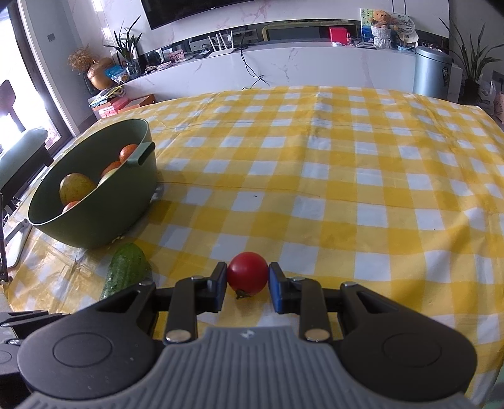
From the camera's viewpoint, the closer of the small red tomato located at column 247, row 270 and the bowl located at column 109, row 210 is the small red tomato.
The photo places the cucumber located at column 128, row 267 at a depth of 175 millimeters.
Measured across, the small red tomato located at column 247, row 270 comes to 26 millimeters.
